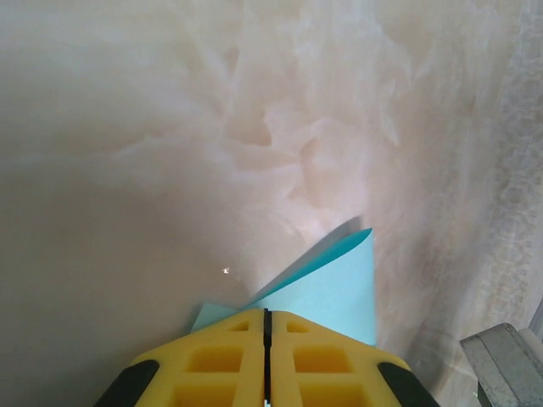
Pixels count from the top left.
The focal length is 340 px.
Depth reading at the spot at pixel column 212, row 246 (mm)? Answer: The spot at pixel column 212, row 246 sits 82 mm from the camera.
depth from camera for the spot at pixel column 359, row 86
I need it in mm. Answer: The spot at pixel column 359, row 86 sits 111 mm from the camera.
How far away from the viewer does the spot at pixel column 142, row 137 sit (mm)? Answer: The spot at pixel column 142, row 137 lies at roughly 66 mm from the camera.
